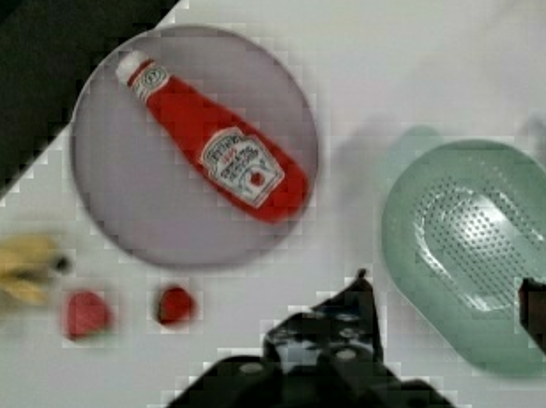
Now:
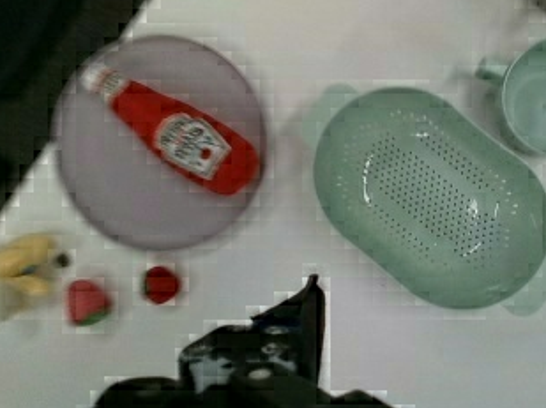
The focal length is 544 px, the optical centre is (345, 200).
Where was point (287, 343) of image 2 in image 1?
on the gripper
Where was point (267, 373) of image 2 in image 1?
on the gripper
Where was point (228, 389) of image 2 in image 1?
on the gripper
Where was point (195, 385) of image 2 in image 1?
on the gripper
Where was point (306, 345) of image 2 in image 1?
on the gripper
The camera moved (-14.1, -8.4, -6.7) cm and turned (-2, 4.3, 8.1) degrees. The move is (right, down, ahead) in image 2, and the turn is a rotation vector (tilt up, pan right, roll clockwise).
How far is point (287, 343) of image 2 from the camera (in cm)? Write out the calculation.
Match in image 1: it moves with the camera, so can't triangulate
Estimated depth ~ 11.6 cm
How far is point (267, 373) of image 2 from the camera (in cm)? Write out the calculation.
Match in image 1: it moves with the camera, so can't triangulate
Estimated depth ~ 10.1 cm
